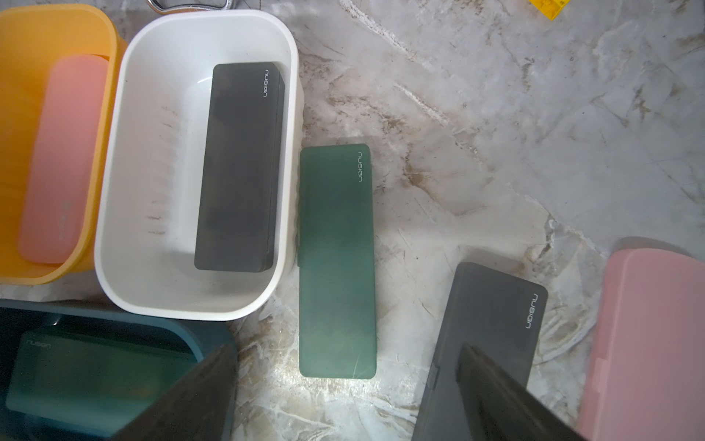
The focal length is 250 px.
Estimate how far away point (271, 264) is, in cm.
25.0
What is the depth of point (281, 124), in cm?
26.3
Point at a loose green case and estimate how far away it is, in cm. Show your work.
Position in the image: (335, 263)
Edge pixels: (297, 262), (374, 261)
Span in the image = sqrt((374 - 297)^2 + (262 - 261)^2) = 77 px
Real span ≈ 7.0 cm
Depth = focal length * real span / span in the image = 250 * 7.0 / 77 = 22.7 cm
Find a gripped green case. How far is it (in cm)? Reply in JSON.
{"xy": [87, 373], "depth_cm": 22.9}
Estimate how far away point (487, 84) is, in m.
0.26
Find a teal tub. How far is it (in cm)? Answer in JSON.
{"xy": [114, 311], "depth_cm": 19.8}
